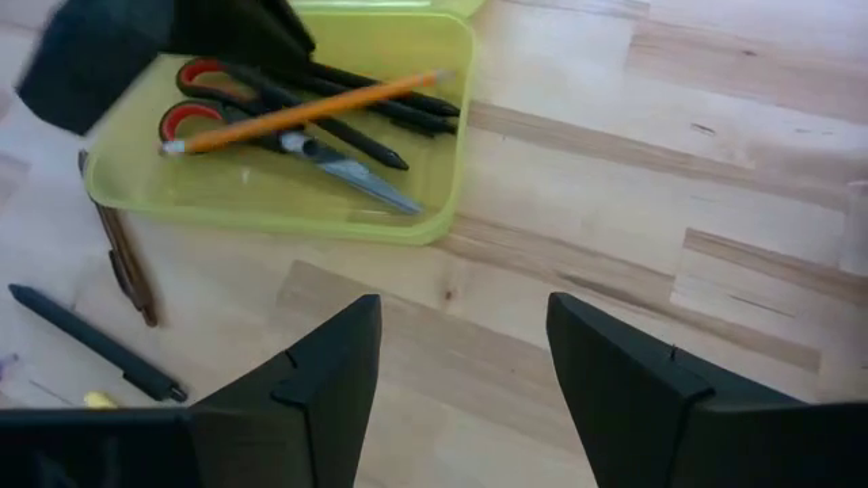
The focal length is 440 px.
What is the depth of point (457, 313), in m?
0.241
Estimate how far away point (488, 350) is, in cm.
23.3
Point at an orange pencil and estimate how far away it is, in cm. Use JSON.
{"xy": [248, 129], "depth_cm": 27.1}
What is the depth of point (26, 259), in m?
0.287
